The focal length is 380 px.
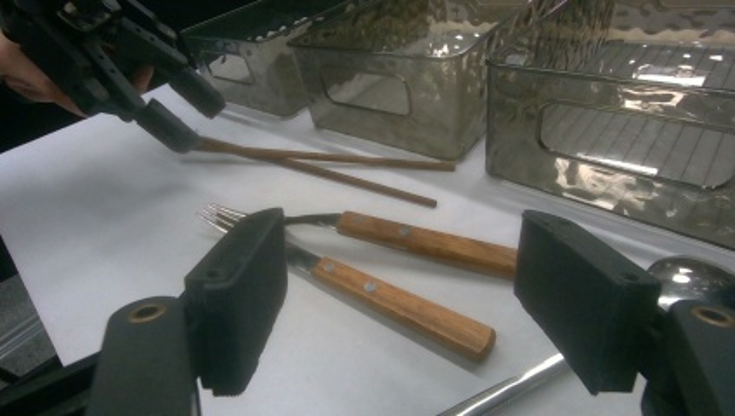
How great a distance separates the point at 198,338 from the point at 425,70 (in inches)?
8.20

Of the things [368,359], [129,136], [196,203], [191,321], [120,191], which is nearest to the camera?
[191,321]

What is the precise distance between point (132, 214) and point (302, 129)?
0.516 ft

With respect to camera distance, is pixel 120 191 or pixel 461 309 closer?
pixel 461 309

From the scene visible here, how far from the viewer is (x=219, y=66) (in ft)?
1.29

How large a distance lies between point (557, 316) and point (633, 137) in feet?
0.50

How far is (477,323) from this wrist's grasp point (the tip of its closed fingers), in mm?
76

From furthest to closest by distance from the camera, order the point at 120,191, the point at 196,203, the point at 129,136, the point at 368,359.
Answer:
the point at 129,136 → the point at 120,191 → the point at 196,203 → the point at 368,359

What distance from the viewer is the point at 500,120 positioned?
0.719 feet

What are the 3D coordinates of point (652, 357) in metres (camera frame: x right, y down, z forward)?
(0.050, 0.026, 0.065)

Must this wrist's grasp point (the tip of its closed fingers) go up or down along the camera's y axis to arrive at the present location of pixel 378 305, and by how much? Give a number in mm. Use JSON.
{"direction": "down", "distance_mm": 40}

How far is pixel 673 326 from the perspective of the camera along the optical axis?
0.06 meters

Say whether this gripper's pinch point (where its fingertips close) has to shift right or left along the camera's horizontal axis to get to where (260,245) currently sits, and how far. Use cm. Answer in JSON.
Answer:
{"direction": "left", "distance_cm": 3.1}

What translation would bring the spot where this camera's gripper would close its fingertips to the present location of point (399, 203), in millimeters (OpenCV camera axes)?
(13, -9, 137)

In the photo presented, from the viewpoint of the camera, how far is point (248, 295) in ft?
0.23

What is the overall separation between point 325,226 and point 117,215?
18.7 centimetres

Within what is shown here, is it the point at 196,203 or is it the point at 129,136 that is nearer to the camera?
the point at 196,203

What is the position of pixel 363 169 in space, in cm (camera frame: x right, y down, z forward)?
(-0.3, -2.9, 28.6)

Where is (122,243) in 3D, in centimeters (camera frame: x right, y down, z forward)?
(-17.4, 2.5, 26.6)

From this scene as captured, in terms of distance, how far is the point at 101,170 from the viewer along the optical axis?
1.170ft

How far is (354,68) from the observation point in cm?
26.8

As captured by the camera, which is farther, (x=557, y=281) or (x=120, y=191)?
(x=120, y=191)

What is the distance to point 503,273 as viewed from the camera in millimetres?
185

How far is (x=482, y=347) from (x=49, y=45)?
289 millimetres

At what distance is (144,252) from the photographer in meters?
0.26

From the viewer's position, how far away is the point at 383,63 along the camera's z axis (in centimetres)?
24.8

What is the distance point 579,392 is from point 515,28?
9.18 inches
